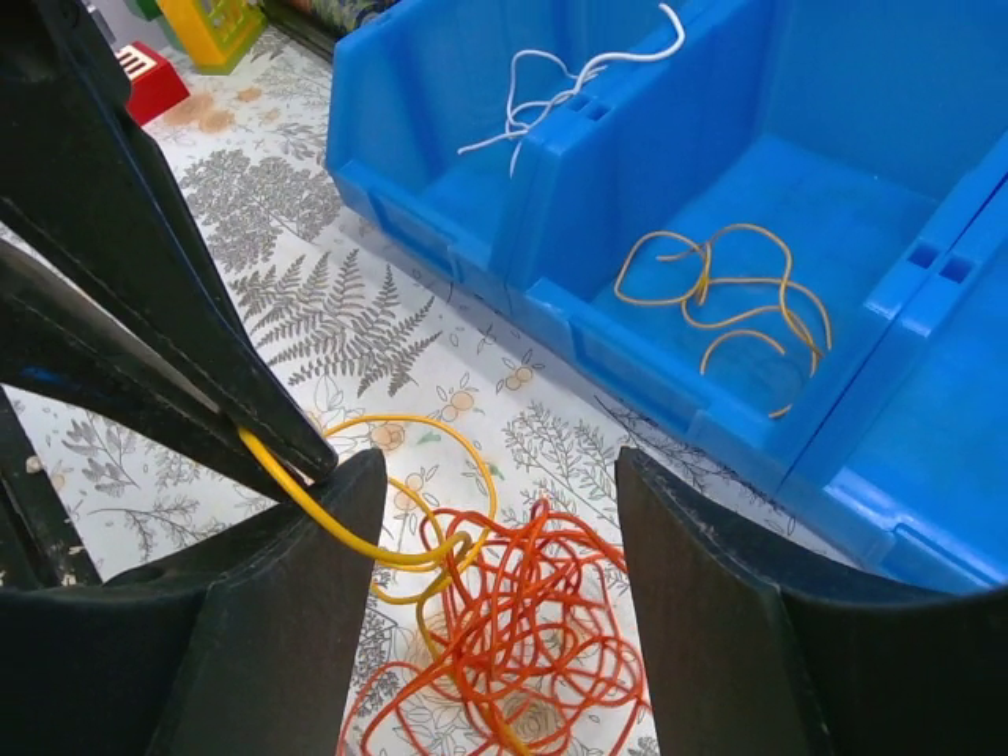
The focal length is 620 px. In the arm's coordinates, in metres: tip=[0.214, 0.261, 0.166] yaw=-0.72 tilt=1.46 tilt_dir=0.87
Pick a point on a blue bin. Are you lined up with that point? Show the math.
Blue bin: pixel (901, 476)
Where the gripper would land if lowered straight down: (554, 613)
Offset right in the image: about 0.160 m
Offset up in the image: about 0.053 m
Image right, in the arm's axes = (cos(yaw), sin(yaw)) = (cos(-0.72), sin(-0.72)) = (0.752, -0.659)
Image up, in the arm's axes = (-sin(yaw), cos(yaw)) = (0.659, 0.752)
Move = offset right * image right + offset up * image up = 0.160 * (0.752, -0.659) + 0.053 * (0.659, 0.752) = (0.155, -0.066) m
Goal = tip + move = (0.214, 0.261) + (0.155, -0.066) = (0.369, 0.195) m
Distance to move = sqrt(0.155^2 + (-0.066)^2) = 0.168 m
Lined up (within 0.02 m)? 0.168 >= 0.02, so no
